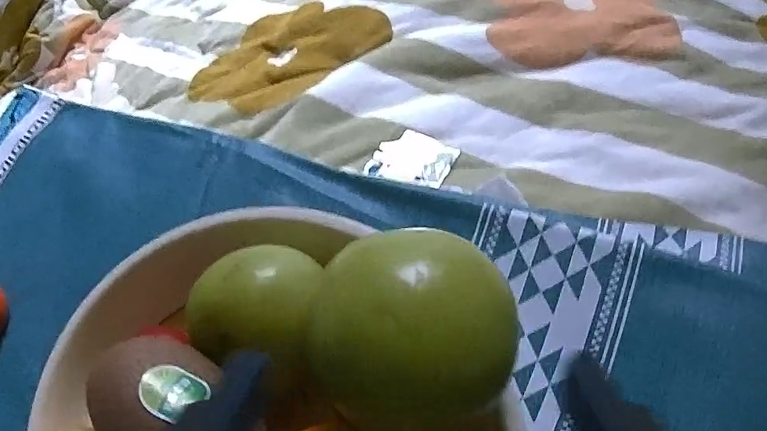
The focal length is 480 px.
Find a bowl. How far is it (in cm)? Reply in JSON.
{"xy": [150, 284], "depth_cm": 18.5}
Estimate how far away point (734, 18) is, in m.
0.513
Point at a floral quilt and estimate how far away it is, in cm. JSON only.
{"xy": [612, 53], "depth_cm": 51.2}
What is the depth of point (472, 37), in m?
0.557
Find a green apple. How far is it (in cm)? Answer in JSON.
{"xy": [411, 343], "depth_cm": 8.6}
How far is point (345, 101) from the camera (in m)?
0.522
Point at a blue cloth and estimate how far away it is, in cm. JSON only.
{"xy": [72, 188], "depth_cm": 27.1}
